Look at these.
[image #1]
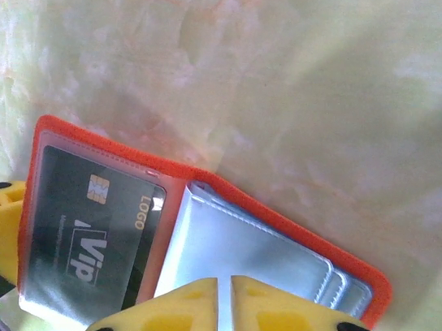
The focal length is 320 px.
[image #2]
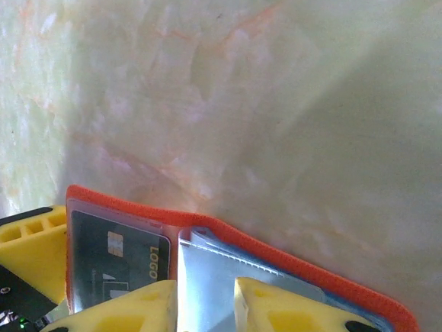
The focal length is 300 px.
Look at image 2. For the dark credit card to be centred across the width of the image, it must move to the right.
